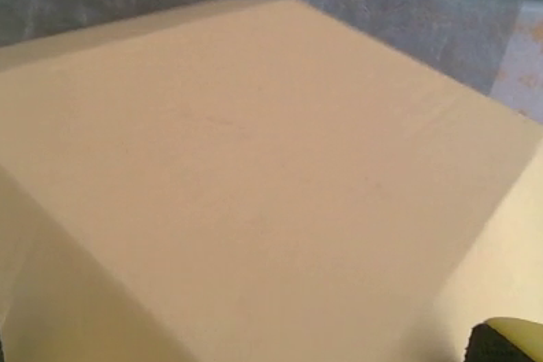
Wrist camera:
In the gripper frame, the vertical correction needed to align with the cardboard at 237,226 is 0.014 meters up.
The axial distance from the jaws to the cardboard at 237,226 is 0.015 meters.
